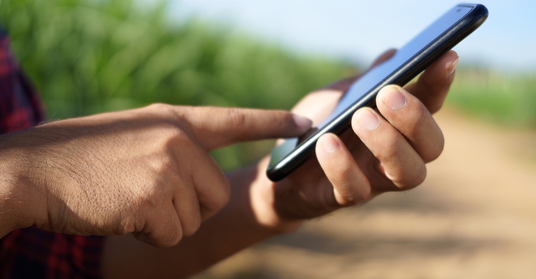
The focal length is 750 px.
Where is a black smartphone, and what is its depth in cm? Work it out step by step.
Position in the image: (381, 77)
Endpoints: (266, 172), (482, 5)
Size in the image = sqrt((482 - 266)^2 + (172 - 5)^2) = 273 px
Real size: about 14.5 cm
Depth = focal length * real size / size in the image = 750 * 14.5 / 273 = 39.8 cm
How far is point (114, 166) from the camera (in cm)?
37.1
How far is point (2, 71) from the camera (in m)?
0.521
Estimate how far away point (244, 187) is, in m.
0.510
